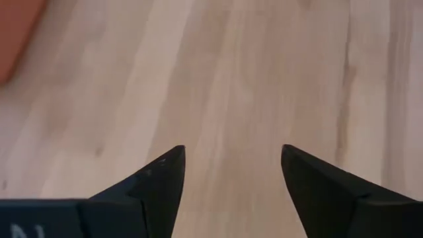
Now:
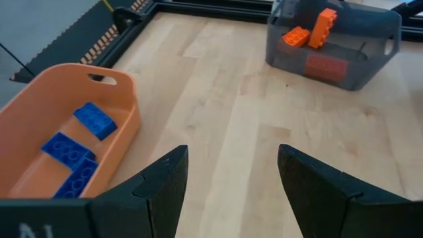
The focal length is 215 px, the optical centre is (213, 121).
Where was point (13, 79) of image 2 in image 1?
out of view
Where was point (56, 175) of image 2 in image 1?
out of view
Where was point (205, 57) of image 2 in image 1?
out of view
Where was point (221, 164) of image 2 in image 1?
[154, 20]
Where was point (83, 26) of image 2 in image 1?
out of view
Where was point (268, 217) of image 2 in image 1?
[201, 70]
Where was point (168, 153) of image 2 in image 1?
on the gripper
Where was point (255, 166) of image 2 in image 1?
[192, 21]
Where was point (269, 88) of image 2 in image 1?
out of view
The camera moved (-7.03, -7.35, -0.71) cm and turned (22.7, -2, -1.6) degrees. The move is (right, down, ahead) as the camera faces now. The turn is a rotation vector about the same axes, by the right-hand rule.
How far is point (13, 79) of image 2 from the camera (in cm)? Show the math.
Match in image 1: out of view, so can't triangulate
Depth by eye ≈ 171.9 cm
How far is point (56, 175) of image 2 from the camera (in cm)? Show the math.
Match in image 1: out of view, so can't triangulate
Depth by eye ≈ 29.0 cm
